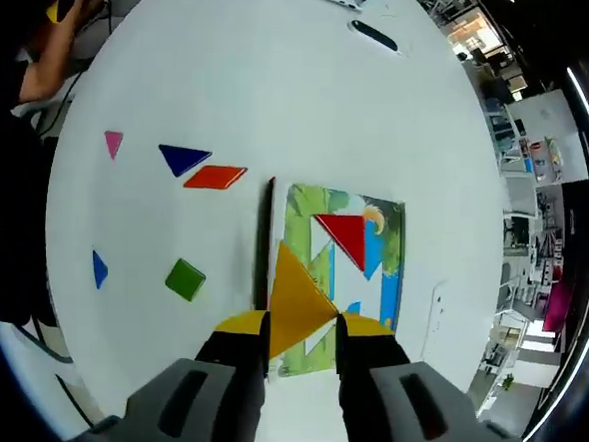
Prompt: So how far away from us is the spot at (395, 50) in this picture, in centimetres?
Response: 30.7 centimetres.

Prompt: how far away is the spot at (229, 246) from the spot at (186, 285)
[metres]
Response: 0.058 metres.

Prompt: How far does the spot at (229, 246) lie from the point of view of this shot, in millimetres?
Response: 192 millimetres.

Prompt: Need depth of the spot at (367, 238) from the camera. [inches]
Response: 8.7 inches.

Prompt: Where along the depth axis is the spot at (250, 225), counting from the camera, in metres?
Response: 0.200 metres.

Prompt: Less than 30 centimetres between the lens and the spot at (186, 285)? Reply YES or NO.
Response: YES.

